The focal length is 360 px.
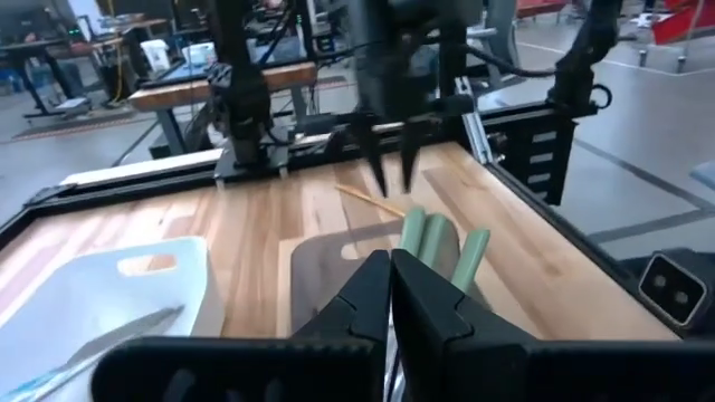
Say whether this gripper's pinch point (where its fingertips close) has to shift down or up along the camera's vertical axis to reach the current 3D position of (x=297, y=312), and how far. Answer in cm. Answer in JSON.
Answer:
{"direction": "down", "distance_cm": 8.4}

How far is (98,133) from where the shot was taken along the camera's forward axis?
13.539 feet

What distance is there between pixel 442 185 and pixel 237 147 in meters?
0.344

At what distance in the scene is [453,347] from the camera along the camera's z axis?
0.188ft

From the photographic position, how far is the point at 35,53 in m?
4.140

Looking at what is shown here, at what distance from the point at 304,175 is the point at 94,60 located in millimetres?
5205

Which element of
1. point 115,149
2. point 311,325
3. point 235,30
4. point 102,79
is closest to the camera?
point 311,325

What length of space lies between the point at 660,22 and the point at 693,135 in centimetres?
181.9

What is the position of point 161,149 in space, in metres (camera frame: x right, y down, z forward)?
(-1.065, -0.298, 1.930)

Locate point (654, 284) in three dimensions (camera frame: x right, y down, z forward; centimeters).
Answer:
(23.7, 6.4, 28.8)

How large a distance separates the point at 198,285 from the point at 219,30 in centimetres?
37.0

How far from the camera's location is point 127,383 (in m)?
0.035

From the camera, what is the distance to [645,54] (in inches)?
148.41

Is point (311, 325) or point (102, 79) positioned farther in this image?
point (102, 79)

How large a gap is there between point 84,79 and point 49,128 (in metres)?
0.768

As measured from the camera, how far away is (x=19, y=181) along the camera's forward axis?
3.079 meters

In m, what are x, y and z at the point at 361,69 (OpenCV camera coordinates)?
(0.001, -0.123, 0.330)

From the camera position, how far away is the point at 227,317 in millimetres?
357

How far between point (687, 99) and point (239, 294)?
156.10 inches

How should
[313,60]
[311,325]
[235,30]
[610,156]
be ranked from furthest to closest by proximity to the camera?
1. [610,156]
2. [313,60]
3. [235,30]
4. [311,325]

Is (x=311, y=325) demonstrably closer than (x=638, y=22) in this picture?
Yes

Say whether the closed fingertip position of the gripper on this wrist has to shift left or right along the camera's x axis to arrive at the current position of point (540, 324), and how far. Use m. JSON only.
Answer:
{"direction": "right", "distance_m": 0.142}

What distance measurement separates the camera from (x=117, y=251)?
0.341m

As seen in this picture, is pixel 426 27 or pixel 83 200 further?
pixel 83 200

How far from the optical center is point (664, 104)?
2.937 m

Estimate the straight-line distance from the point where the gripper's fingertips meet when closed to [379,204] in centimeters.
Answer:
39.2

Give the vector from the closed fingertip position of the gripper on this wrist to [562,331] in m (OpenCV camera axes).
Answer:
(0.156, 0.085, 0.185)
